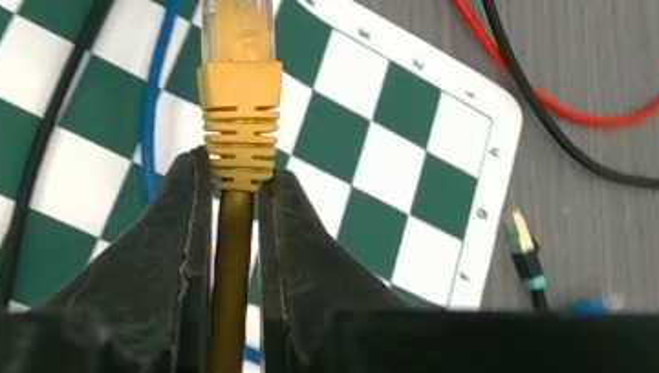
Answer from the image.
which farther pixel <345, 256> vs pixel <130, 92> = Pixel <130, 92>
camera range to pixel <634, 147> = 52.1 centimeters
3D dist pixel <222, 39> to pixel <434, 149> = 31.6 centimeters
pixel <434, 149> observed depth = 43.9 centimeters
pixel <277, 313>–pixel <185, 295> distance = 1.1 centimeters
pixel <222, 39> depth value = 13.2 centimeters
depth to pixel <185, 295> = 8.6 centimeters
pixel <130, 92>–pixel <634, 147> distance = 32.9 centimeters
